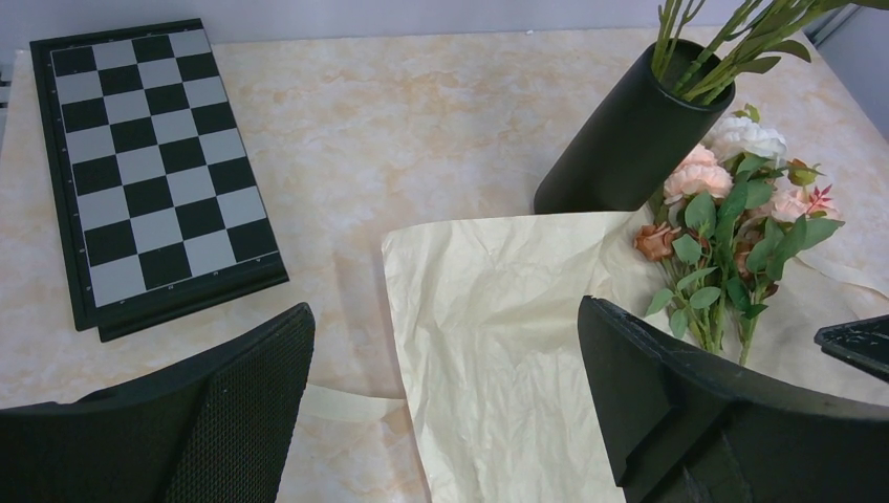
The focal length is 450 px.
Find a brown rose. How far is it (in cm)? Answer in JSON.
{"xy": [652, 241], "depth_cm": 47.4}
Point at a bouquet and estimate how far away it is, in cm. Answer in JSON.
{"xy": [745, 212], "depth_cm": 51.3}
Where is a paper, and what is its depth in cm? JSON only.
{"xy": [489, 278], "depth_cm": 38.9}
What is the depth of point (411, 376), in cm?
35.6
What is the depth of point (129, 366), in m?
0.374
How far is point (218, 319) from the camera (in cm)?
40.2
